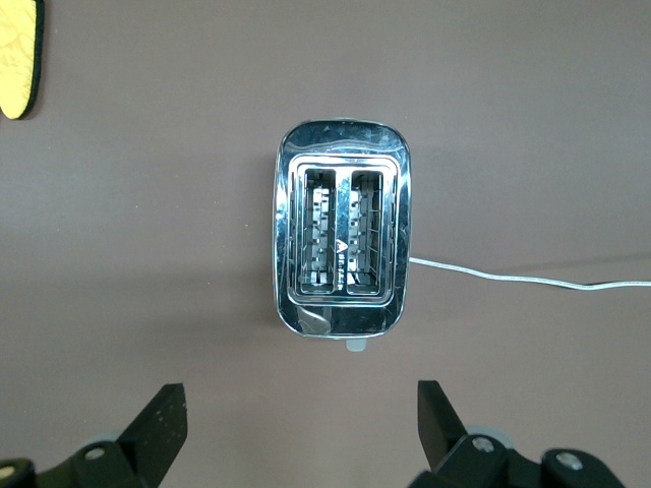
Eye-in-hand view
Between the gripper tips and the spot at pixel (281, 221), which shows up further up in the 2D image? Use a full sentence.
The spot at pixel (281, 221) is further up in the 2D image.
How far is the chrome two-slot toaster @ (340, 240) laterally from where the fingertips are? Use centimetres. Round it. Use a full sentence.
The lateral move that lines the hand up with the chrome two-slot toaster @ (340, 240) is 3 centimetres to the right.
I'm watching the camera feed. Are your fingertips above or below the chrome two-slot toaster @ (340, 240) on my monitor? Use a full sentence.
The fingertips appear below the chrome two-slot toaster @ (340, 240) in the photo.
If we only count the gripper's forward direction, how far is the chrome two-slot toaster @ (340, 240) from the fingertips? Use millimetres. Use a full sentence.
The remaining forward travel before the fingers are even with the chrome two-slot toaster @ (340, 240) is 286 millimetres.
